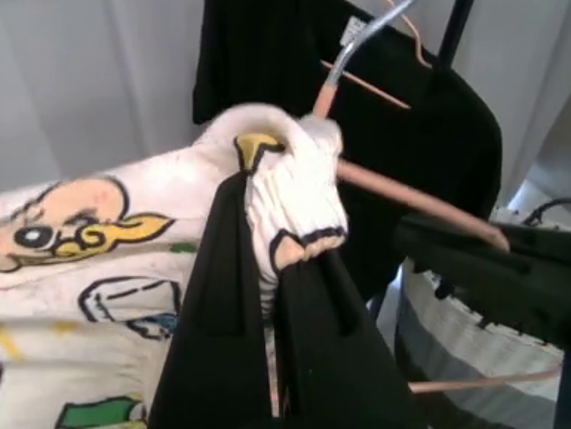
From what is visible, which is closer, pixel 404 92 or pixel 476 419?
pixel 404 92

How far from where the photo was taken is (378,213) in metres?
0.693

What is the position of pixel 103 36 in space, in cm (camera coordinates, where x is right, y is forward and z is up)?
(-28.3, 71.2, 27.9)

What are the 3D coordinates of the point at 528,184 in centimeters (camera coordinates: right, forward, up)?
(84.6, 182.1, 10.7)

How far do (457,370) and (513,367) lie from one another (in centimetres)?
11.6

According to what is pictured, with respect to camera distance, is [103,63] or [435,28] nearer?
[103,63]

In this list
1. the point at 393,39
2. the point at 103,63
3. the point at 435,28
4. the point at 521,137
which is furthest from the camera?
the point at 521,137

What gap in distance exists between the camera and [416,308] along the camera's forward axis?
102.7cm

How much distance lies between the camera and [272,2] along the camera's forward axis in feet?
1.879

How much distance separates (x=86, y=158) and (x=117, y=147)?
59 mm

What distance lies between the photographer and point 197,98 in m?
0.759

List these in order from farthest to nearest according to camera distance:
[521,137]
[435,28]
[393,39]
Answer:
[521,137]
[435,28]
[393,39]

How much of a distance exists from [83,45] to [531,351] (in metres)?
0.880

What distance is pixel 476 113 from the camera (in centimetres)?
53.6

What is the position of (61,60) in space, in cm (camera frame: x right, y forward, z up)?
(-34.7, 70.1, 24.1)

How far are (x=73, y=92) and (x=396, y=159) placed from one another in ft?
1.680

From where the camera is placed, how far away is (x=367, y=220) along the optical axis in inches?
27.91

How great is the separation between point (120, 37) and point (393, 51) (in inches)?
16.92

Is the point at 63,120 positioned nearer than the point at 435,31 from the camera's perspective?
Yes

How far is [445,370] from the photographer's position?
1.020 meters

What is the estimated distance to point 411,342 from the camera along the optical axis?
1094 millimetres

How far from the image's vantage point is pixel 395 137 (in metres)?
0.610

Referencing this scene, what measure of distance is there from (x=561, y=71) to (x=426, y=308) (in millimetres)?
725
